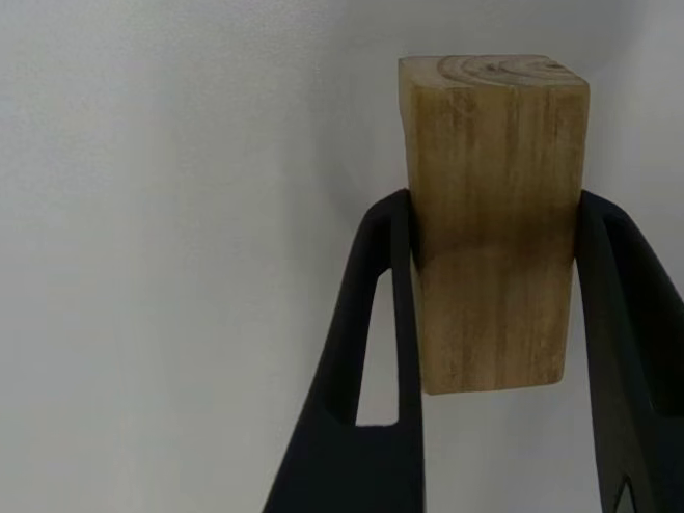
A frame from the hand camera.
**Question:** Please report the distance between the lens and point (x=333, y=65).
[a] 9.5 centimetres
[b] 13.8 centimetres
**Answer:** b

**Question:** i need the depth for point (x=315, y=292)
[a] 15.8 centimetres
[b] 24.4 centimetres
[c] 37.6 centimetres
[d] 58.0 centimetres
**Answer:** a

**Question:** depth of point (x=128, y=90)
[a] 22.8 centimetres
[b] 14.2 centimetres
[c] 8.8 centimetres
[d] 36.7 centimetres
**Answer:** b

